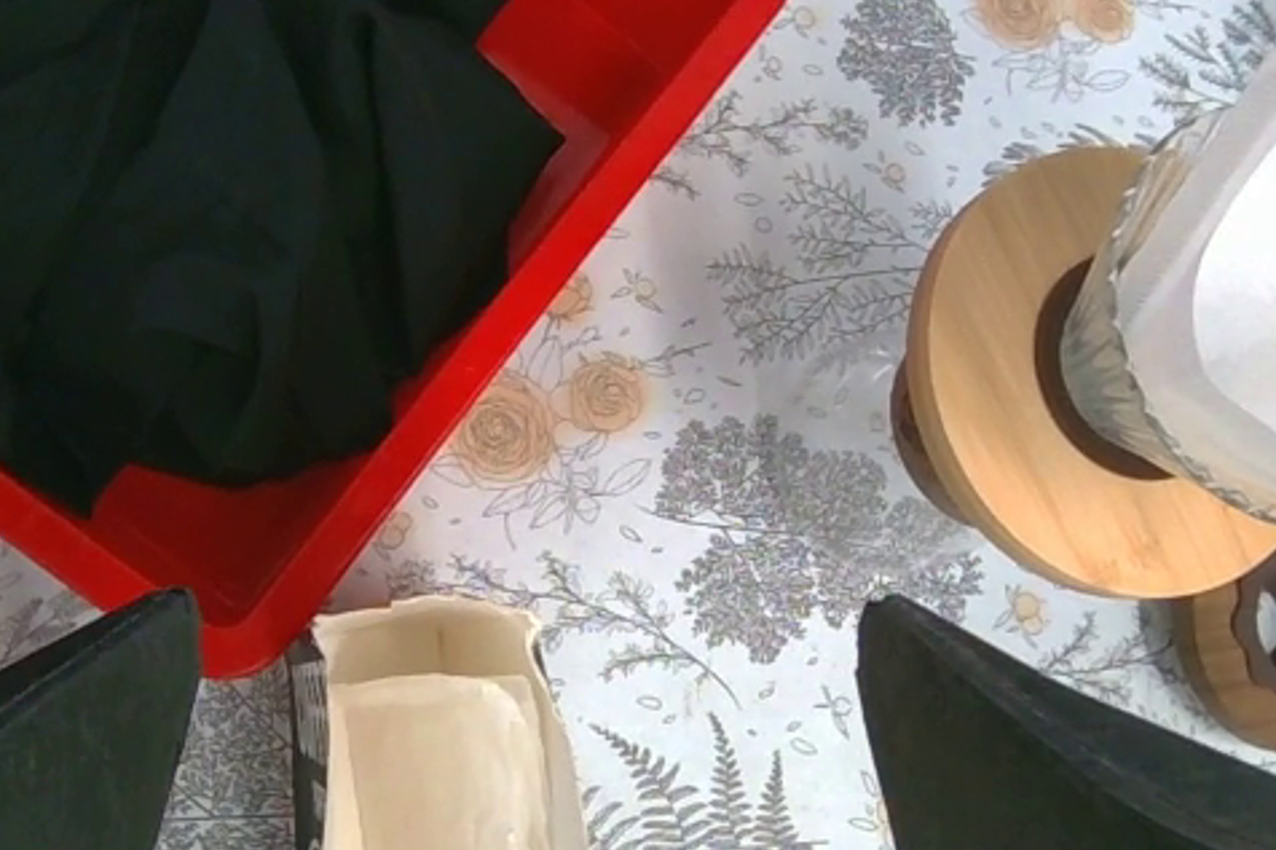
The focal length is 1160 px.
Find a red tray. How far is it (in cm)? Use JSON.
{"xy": [647, 1], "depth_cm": 41.2}
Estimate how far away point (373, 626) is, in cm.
26.2
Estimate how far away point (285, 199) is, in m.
0.331
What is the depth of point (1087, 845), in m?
0.089
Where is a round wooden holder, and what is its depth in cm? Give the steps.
Position in the image: (1097, 521)
Edge pixels: (978, 197), (1134, 596)
Apparent size = sqrt((1134 - 978)^2 + (596 - 197)^2) = 428 px
Physical size: about 10.8 cm
Depth = focal length * physical size / apparent size = 1160 * 10.8 / 428 = 29.3 cm
